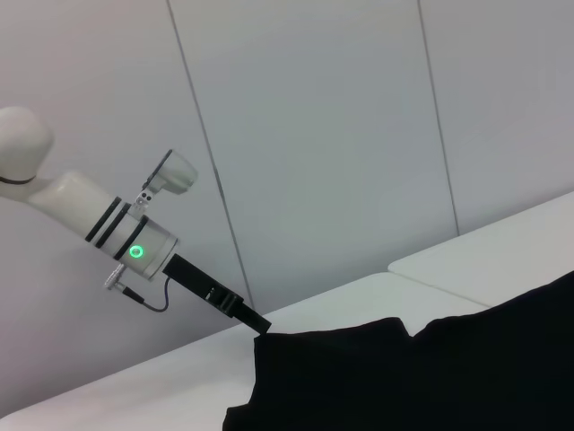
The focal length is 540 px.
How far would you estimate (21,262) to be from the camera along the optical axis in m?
0.75

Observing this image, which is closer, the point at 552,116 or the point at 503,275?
the point at 503,275

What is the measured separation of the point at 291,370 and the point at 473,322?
206mm

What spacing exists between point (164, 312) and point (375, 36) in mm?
537

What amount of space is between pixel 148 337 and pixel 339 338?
0.33 meters

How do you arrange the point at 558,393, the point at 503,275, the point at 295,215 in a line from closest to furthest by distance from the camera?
1. the point at 558,393
2. the point at 503,275
3. the point at 295,215

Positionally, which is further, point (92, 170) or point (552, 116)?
point (552, 116)

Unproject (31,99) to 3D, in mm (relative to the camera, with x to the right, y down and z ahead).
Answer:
(-346, -157, 730)

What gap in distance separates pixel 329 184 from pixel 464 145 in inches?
9.90

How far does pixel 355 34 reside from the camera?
2.782ft

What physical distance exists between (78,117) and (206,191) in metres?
0.20

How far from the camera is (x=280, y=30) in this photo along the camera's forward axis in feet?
2.67

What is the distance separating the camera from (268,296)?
0.87m

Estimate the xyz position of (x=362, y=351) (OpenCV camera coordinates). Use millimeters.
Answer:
(77, 146, 592)

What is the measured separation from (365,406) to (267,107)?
482mm

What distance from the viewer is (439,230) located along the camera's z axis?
94.9 cm

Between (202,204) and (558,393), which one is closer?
(558,393)

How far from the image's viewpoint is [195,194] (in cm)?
81.3

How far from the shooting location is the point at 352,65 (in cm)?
85.5

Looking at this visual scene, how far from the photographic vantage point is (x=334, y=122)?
86.0 cm

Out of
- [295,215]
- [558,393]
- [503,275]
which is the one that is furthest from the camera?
[295,215]

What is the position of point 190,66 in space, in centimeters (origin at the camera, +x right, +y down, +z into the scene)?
(-14.6, -21.6, 78.4)

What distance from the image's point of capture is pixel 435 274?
0.79m
